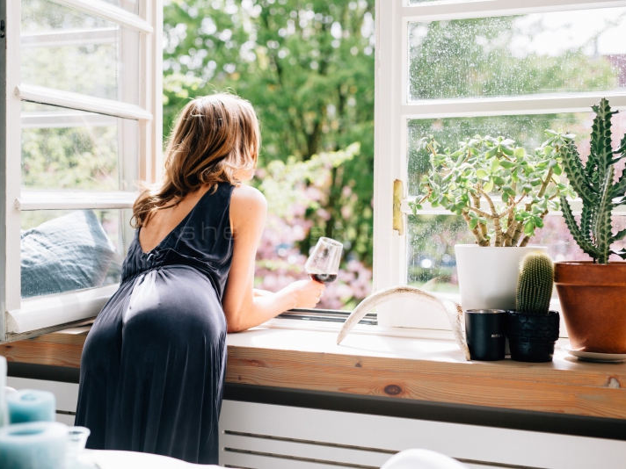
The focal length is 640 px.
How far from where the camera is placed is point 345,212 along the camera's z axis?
6.00m

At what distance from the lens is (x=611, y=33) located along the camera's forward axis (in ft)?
5.58

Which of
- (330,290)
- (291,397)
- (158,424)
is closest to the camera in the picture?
(158,424)

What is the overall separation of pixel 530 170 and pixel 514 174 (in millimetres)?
36

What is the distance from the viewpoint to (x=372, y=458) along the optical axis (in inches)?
62.7

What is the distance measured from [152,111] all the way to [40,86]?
0.49 meters

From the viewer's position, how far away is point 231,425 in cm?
172

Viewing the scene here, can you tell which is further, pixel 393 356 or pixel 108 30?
pixel 108 30

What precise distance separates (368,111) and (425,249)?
4.25 m

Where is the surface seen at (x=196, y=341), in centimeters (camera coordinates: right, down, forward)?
(-27, 25, 149)

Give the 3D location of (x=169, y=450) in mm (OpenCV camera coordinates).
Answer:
(-333, 499, 1465)

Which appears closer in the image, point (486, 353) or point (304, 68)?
point (486, 353)

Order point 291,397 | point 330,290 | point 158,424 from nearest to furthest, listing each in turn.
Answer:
point 158,424 → point 291,397 → point 330,290

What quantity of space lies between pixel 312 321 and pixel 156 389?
0.70 meters

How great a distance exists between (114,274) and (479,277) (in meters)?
1.12

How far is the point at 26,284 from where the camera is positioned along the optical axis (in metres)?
1.66

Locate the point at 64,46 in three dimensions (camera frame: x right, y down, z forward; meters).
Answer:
(-0.70, -0.53, 1.77)

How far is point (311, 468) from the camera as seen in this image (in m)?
1.65

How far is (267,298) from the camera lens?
1901 millimetres

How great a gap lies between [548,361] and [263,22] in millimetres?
5309

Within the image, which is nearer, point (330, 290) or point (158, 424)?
point (158, 424)

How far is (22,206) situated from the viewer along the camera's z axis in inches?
63.0

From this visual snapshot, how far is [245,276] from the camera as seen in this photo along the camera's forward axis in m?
1.77
